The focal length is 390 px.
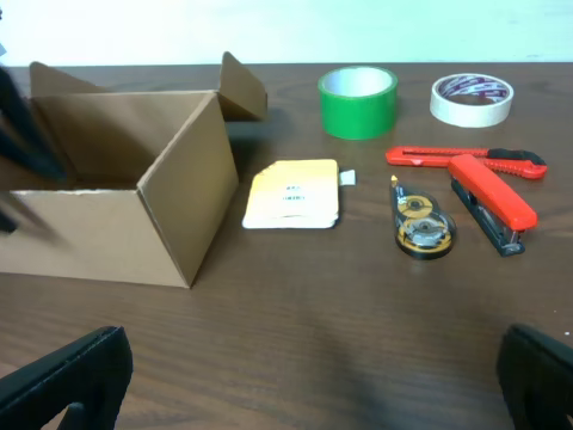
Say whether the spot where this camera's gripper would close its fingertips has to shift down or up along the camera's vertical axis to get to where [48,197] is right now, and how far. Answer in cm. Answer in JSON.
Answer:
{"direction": "up", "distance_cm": 4.5}

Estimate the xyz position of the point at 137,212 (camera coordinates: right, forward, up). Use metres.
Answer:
(-0.092, 0.249, 0.002)

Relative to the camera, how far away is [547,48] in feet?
1.65

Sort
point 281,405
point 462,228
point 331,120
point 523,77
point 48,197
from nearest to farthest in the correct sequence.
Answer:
1. point 281,405
2. point 48,197
3. point 462,228
4. point 331,120
5. point 523,77

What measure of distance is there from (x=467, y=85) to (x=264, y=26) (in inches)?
12.48

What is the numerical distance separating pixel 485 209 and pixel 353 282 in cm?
12.3

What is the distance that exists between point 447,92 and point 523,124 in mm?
99

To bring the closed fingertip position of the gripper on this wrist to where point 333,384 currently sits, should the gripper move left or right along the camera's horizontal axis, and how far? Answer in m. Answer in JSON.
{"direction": "right", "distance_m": 0.023}

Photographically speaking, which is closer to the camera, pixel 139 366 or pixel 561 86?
pixel 139 366

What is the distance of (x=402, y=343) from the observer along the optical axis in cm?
24.6

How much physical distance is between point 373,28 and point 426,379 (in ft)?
1.62

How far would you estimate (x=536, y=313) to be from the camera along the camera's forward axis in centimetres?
24.6

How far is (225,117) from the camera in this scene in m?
0.39

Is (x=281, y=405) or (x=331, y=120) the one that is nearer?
(x=281, y=405)

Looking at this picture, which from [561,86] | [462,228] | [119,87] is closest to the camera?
[462,228]

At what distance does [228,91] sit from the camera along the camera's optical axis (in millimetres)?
350

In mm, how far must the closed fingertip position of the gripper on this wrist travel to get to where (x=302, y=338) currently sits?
172

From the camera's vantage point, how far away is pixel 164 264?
0.29 m

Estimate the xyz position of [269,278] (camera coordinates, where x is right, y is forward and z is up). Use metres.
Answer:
(-0.013, 0.301, -0.049)

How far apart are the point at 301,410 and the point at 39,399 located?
0.602ft

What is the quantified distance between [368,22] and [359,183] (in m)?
0.31

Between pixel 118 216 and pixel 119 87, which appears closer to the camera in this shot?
pixel 118 216

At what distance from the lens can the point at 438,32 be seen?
53.1cm

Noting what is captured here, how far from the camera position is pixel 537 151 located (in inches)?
14.69

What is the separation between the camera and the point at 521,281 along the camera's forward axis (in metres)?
0.27

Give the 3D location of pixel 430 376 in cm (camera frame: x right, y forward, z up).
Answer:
(8.7, 22.8, -9.8)

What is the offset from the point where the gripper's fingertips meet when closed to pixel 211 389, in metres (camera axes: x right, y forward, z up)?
(-0.052, 0.148, -0.074)
